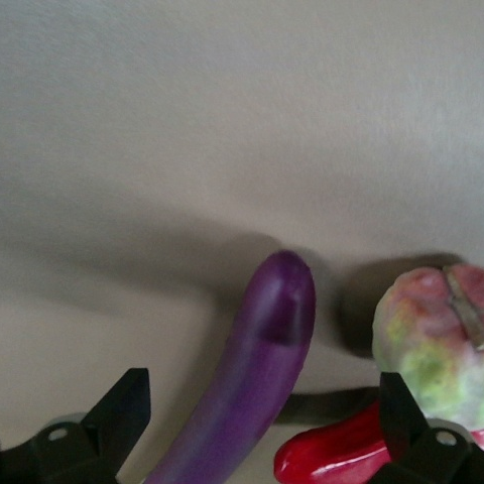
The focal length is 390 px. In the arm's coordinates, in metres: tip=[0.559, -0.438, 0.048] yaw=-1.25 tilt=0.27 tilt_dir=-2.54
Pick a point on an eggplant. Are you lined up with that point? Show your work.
Eggplant: pixel (250, 374)
Spot straight below the gripper: (264, 376)
Error right in the picture ≈ -0.006 m
Error up in the picture ≈ 0.000 m
Picture right, in the arm's axes = (cos(yaw), sin(yaw)) = (cos(-1.25), sin(-1.25)) = (0.315, -0.949)
Picture up, in the arm's axes = (-sin(yaw), cos(yaw)) = (0.949, 0.315)
Move = error right × picture right + error up × picture up = -0.006 × (0.315, -0.949) + 0.000 × (0.949, 0.315) = (-0.002, 0.006) m
Target = tip + move = (0.559, -0.438) + (-0.002, 0.006) = (0.557, -0.432) m
Distance to move = √((-0.002)² + 0.006²) = 0.006 m
Lined up (within 0.02 m)? 0.006 < 0.02, so yes
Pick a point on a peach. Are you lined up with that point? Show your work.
Peach: pixel (464, 349)
Spot straight below the gripper: (264, 376)
Error right in the picture ≈ 0.081 m
Error up in the picture ≈ 0.021 m
Picture right, in the arm's axes = (cos(yaw), sin(yaw)) = (cos(-1.25), sin(-1.25)) = (0.315, -0.949)
Picture up, in the arm's axes = (-sin(yaw), cos(yaw)) = (0.949, 0.315)
Move = error right × picture right + error up × picture up = 0.081 × (0.315, -0.949) + 0.021 × (0.949, 0.315) = (0.045, -0.070) m
Target = tip + move = (0.559, -0.438) + (0.045, -0.070) = (0.604, -0.508) m
Distance to move = √(0.045² + (-0.070)²) = 0.083 m
Lined up (within 0.02 m)? 0.083 ≥ 0.02, so no
